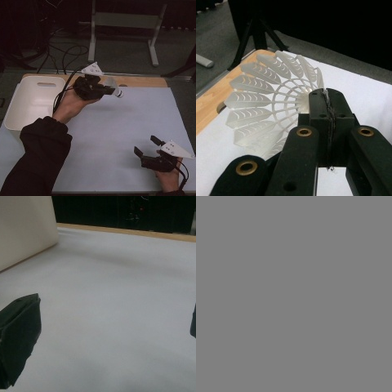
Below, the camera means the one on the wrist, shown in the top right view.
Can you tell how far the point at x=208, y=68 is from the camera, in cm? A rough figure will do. 151
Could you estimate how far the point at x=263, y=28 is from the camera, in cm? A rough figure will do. 148
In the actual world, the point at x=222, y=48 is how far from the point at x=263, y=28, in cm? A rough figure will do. 48
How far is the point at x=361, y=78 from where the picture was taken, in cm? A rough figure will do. 48
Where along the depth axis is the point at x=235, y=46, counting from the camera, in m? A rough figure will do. 1.73
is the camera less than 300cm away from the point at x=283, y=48 Yes
